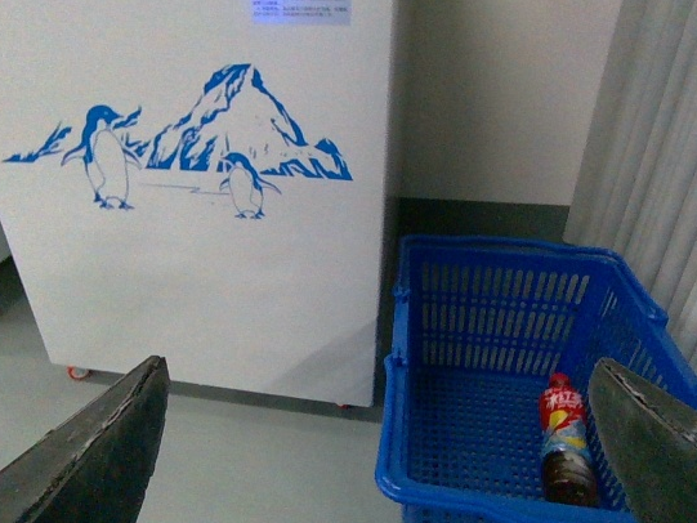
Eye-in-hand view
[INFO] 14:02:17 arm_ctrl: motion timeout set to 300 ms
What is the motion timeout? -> 300 ms
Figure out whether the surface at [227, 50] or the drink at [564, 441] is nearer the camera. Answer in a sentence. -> Between the drink at [564, 441] and the surface at [227, 50], the lens is nearest to the surface at [227, 50].
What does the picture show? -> A gripper's view of a blue basket holding one bottle, beside a white cabinet-like object decorated with penguins and a mountain.
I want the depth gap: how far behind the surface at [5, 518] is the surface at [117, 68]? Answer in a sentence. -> The surface at [117, 68] sits deeper in the scene than the surface at [5, 518], by 47.6cm.
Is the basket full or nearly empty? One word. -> Nearly-empty
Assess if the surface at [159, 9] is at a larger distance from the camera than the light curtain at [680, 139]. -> No
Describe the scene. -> A blue slotted plastic basket sits at the right with a dark bottle with a red cap and colourful label inside it. To the left is a large white panel or cabinet printed with blue penguins and a mountain. Two dark gripper fingers reach in from the lower edges, and there is a pale wall and a light curtain behind.
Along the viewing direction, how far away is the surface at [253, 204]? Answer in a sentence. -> The camera sees the surface at [253, 204] at a depth of 60.0cm.
